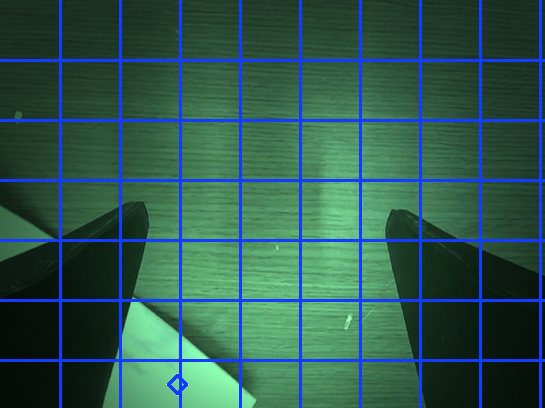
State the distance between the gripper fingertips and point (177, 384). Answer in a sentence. Point (177, 384) is 10.7 cm away.
